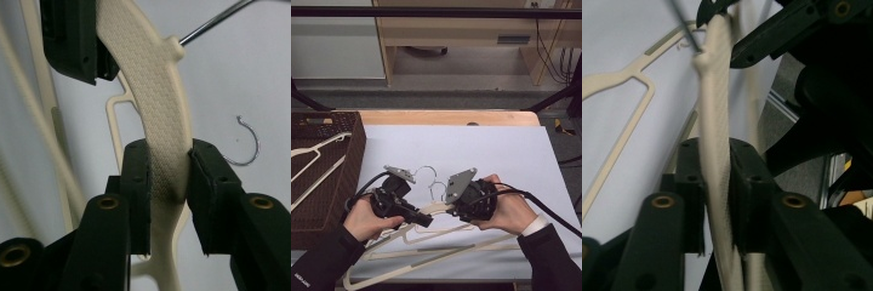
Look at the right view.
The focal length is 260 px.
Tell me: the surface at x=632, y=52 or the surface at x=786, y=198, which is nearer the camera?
the surface at x=786, y=198
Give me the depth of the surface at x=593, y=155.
19.8 cm
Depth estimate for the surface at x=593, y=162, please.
19.6 cm
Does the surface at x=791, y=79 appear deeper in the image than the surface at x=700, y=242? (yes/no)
yes
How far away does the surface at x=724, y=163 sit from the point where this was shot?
8.6 cm
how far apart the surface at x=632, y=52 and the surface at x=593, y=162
12.0 cm
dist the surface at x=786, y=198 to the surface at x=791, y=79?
155.3 cm
